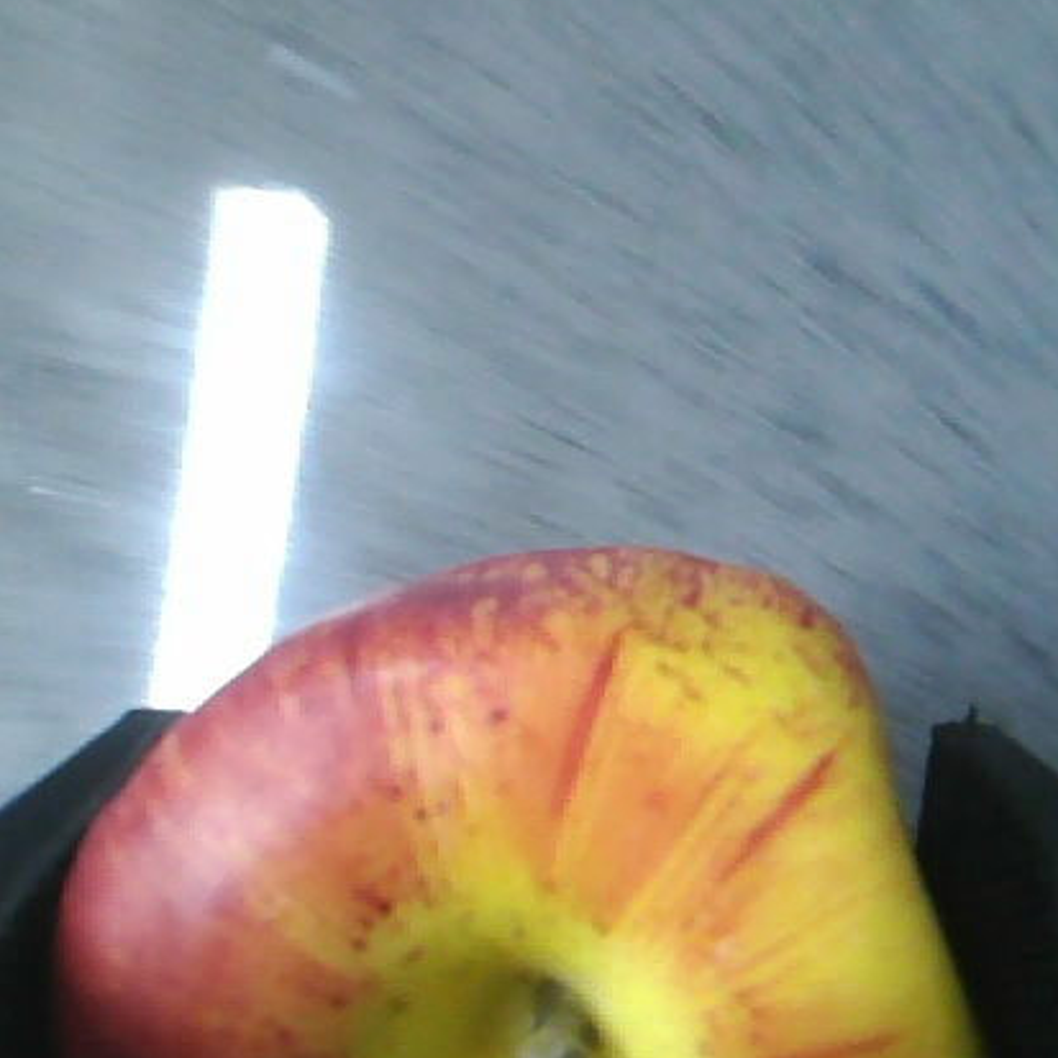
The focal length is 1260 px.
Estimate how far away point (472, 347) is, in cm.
19.7
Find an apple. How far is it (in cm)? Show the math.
Position in the image: (534, 854)
Endpoints: (80, 847), (910, 847)
Span in pixels = 910 - 80 = 830 px
Physical span ~ 5.5 cm
Distance = focal length * physical span / span in pixels = 1260 * 5.5 / 830 = 8.3 cm
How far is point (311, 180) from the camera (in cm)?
20.5
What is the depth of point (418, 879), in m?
0.08
